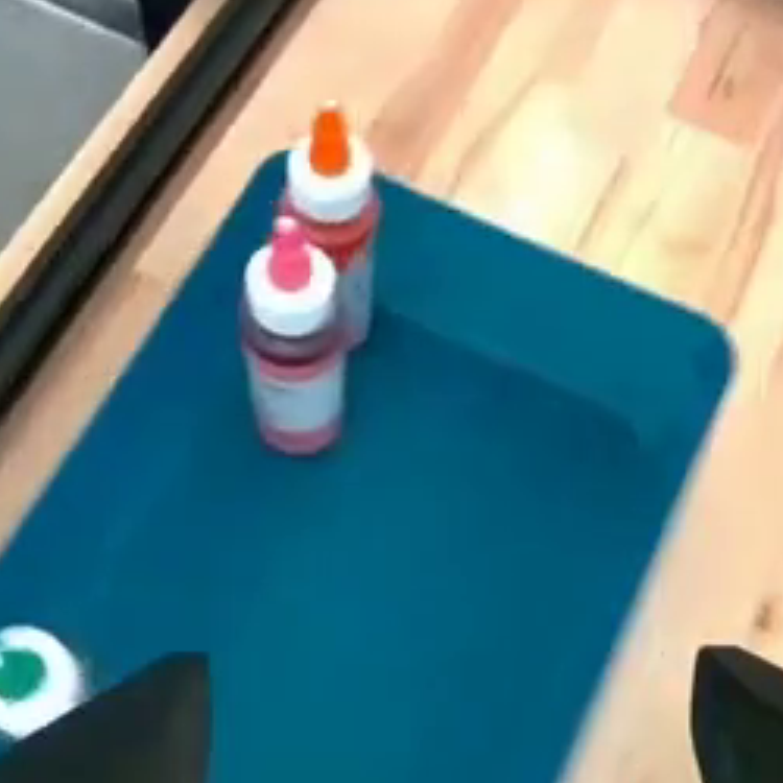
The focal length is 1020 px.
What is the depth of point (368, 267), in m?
0.375
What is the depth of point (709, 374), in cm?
36.1
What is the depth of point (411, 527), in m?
0.397
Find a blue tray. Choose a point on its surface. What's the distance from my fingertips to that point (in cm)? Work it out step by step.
Where the fingertips would meet: pixel (461, 701), depth ≈ 11.0 cm
Blue tray: pixel (399, 574), depth ≈ 39.0 cm
Ahead = object depth - fingertip depth = 39.0 - 11.0 = 28.0 cm
Right of the fingertips ≈ 0.2 cm
Down from the fingertips ≈ 0.0 cm
Total distance = √(ahead² + right² + down²) = √(28.0² + 0.2² + 0.0²) = 28.0 cm
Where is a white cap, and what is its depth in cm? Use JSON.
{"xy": [23, 674], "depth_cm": 26.8}
